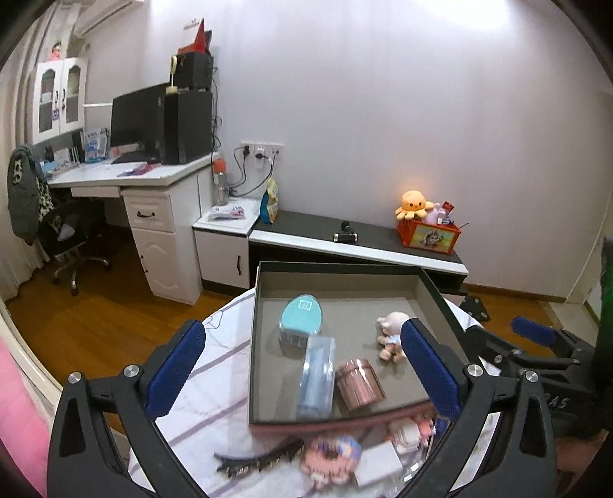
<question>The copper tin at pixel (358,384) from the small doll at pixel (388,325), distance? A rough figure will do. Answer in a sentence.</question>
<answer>It comes to 11 centimeters.</answer>
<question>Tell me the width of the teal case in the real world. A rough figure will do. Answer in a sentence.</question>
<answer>That'd be about 5 centimeters.</answer>
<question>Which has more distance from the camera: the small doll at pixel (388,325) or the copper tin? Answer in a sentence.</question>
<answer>My answer is the small doll.</answer>
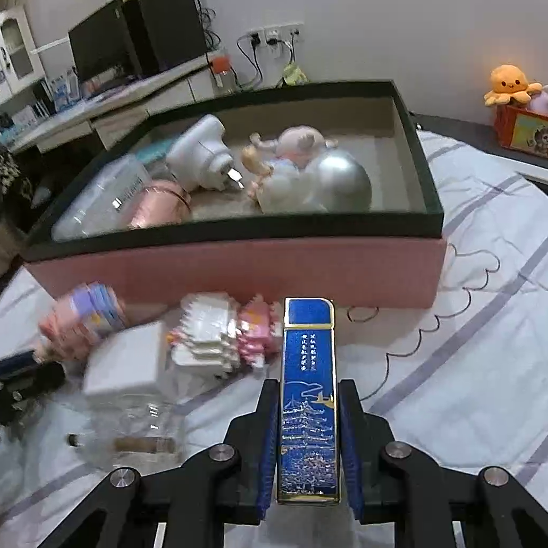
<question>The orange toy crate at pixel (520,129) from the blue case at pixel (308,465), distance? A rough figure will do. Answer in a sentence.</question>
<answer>It comes to 116 centimeters.</answer>
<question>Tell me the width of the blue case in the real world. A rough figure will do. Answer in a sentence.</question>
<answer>That'd be about 2 centimeters.</answer>
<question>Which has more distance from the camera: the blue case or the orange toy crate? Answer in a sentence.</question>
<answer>My answer is the orange toy crate.</answer>
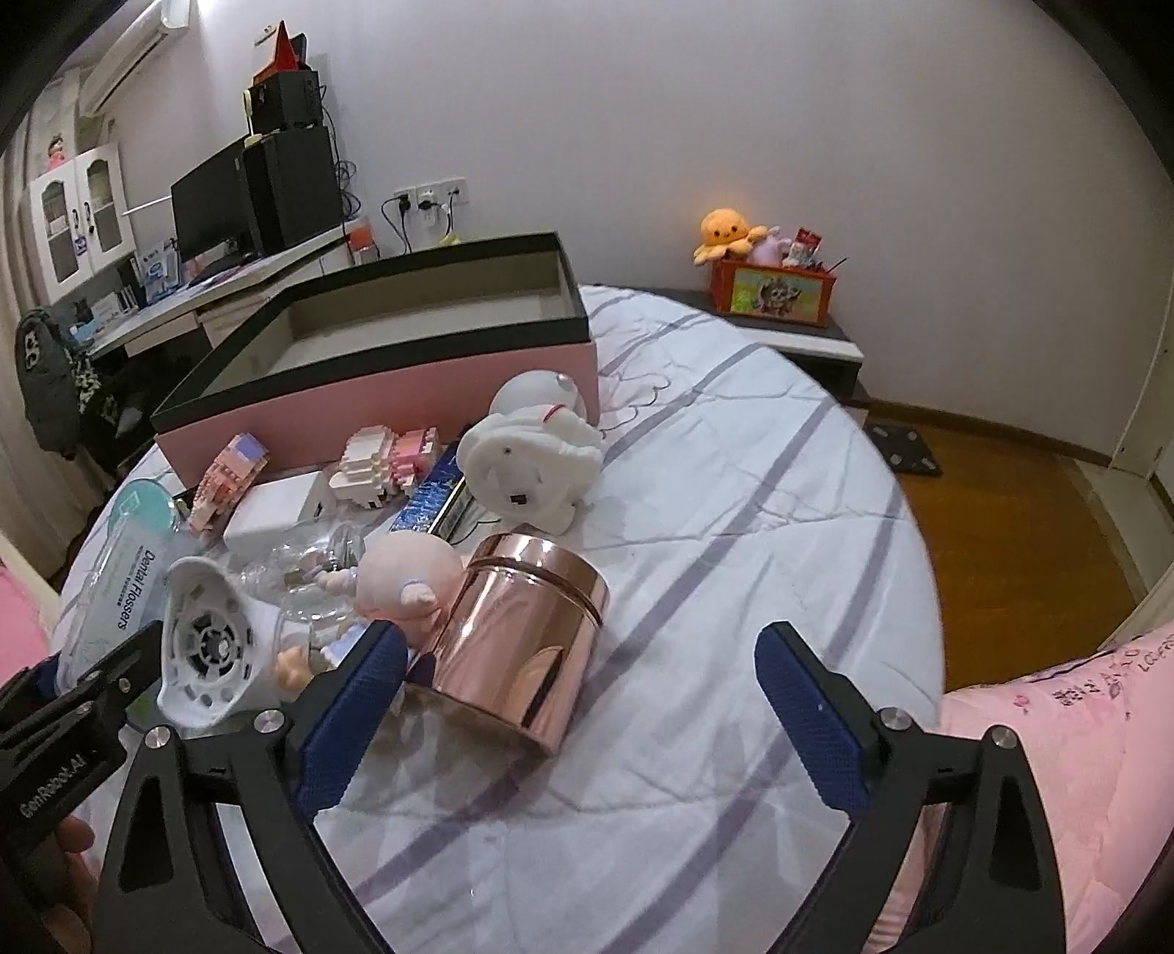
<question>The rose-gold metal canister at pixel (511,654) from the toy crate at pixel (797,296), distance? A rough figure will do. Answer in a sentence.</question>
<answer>It comes to 125 centimeters.</answer>
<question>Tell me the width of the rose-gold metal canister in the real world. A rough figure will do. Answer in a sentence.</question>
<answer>That'd be about 4 centimeters.</answer>
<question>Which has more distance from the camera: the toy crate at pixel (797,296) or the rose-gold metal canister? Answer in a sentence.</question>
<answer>My answer is the toy crate.</answer>
